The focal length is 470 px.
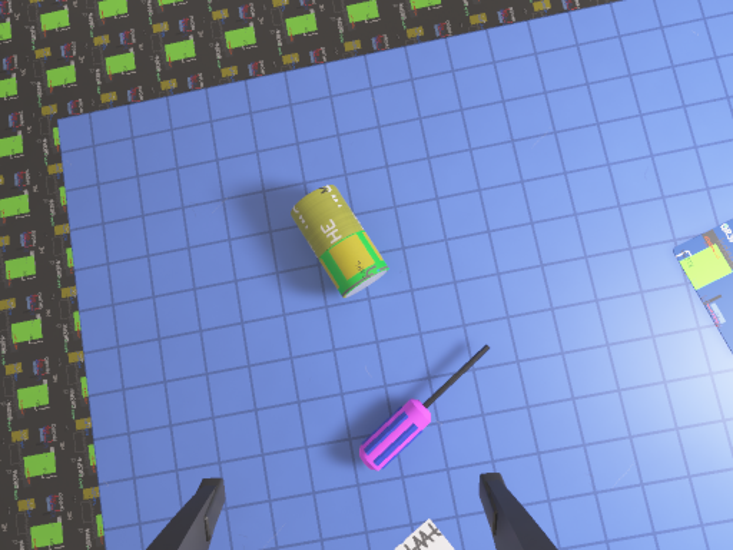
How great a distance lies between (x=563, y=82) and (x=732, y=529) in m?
0.286

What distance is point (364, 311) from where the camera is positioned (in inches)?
11.74

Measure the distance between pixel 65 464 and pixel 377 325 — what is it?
1259mm

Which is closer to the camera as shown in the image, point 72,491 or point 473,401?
point 473,401

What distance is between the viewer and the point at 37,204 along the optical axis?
4.178ft

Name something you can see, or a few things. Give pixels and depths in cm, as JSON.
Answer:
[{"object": "battery", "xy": [338, 239], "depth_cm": 27.1}, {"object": "screwdriver", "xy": [405, 424], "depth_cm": 27.2}]

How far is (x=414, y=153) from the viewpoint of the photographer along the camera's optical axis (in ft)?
1.010

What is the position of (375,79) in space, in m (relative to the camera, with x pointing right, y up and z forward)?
(0.006, 0.130, 0.315)

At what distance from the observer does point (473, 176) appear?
0.304 m

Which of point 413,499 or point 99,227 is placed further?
point 99,227

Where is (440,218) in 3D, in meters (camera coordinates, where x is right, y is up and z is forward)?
(0.047, 0.036, 0.302)

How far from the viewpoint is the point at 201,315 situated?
30.4 cm

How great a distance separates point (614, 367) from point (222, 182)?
0.273m

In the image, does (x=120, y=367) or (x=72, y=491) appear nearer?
(x=120, y=367)

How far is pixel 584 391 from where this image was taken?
0.285 m

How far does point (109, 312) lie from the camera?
30.8 centimetres

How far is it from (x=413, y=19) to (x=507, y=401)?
1244 mm

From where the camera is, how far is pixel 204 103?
32.0 centimetres
